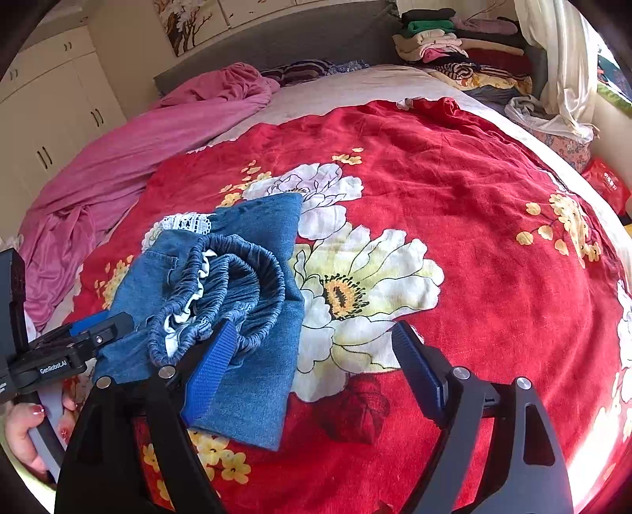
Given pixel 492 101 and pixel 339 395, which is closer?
pixel 339 395

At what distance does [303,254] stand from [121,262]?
1.010 feet

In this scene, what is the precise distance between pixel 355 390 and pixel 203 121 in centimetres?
85.6

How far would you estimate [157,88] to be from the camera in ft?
4.869

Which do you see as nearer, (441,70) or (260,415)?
(260,415)

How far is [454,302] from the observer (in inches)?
5.57

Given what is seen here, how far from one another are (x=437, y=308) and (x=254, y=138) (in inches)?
19.11

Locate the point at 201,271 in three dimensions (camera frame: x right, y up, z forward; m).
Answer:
(-0.074, -0.008, 0.148)

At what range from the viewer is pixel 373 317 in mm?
156

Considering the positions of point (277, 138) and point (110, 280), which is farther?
point (277, 138)

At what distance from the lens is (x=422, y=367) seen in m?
0.076

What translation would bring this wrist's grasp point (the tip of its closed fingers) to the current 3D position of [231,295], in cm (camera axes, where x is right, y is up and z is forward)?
(-5.6, 1.2, 2.7)

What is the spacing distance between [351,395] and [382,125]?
38.8cm

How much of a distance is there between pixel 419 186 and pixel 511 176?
115mm

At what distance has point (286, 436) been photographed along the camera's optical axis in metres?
0.112

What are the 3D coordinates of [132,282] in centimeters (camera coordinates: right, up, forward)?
(-17.1, -2.1, 18.2)

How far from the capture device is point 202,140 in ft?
2.183

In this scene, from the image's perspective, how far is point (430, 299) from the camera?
0.491ft

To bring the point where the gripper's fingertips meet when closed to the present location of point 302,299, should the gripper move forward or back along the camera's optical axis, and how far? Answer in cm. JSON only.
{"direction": "forward", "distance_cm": 4.6}

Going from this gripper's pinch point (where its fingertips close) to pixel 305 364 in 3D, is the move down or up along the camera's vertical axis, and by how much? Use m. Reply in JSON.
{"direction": "down", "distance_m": 0.029}

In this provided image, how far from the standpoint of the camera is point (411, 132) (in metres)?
0.302

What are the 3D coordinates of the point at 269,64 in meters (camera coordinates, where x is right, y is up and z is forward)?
(-0.336, 1.485, 1.382)

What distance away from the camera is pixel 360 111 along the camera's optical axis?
0.449m

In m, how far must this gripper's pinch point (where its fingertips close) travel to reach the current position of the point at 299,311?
0.041

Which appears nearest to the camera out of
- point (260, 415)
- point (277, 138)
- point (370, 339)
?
point (260, 415)

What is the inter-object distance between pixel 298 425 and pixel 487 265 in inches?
6.70

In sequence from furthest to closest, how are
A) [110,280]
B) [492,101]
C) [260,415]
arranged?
[492,101] → [110,280] → [260,415]
